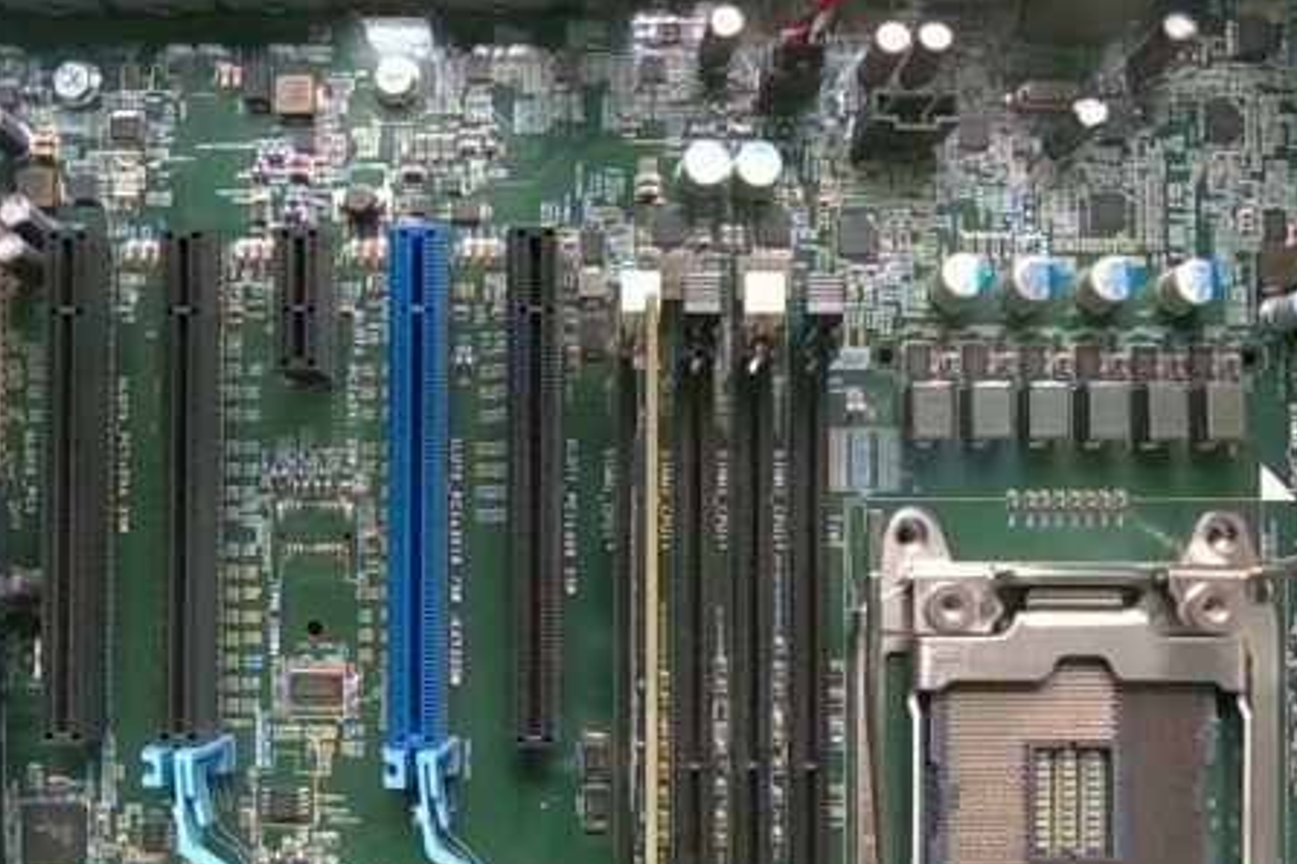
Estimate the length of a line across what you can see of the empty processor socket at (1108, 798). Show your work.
Actual size ≈ 6.8 cm
Opposite edges: (905, 798), (1281, 798)
Size in pixels = 1281 - 905 = 376 px
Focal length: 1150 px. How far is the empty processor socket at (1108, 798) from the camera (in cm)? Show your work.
Depth = focal length · actual size / size in pixels = 1150 · 6.8 / 376 = 20.8 cm
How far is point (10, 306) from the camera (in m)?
0.21
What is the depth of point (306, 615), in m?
0.21
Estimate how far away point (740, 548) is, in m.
0.21
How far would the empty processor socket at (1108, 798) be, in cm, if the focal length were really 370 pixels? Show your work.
Depth = focal length · actual size / size in pixels = 370 · 6.8 / 376 = 6.7 cm
